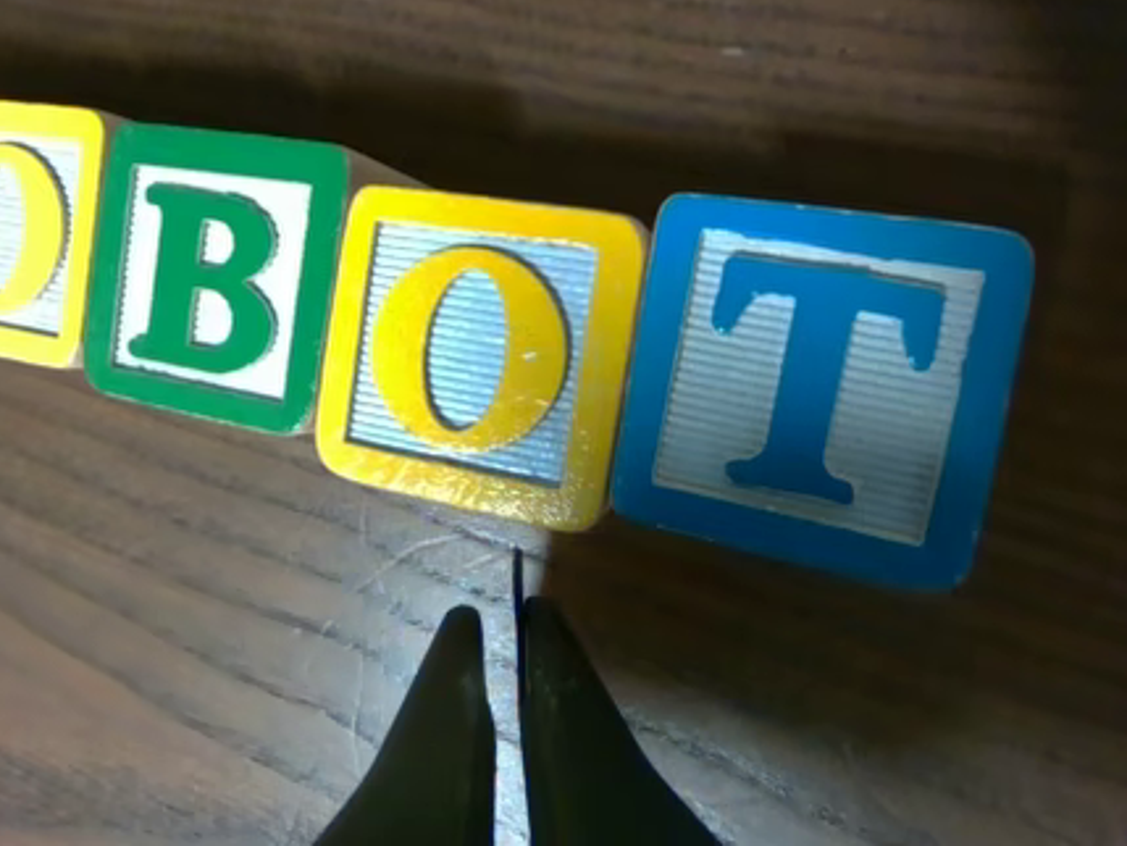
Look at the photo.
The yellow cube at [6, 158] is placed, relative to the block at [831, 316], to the left in this shot.
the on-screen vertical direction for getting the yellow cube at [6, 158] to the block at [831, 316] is down
